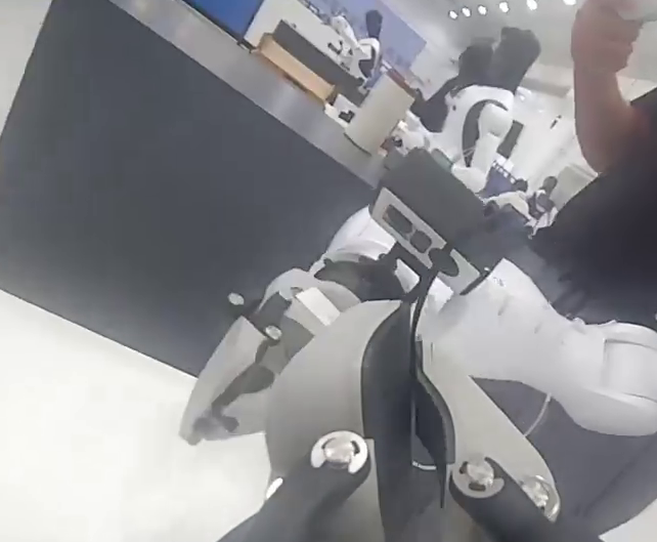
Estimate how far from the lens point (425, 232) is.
I'd say 232 mm.
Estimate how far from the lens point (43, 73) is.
I'd say 709 mm.
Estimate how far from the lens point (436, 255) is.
I'd say 238 mm.
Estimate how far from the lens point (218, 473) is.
I'd say 486 mm.
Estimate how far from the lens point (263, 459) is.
I'd say 531 mm.
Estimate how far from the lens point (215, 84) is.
I'd say 707 mm.
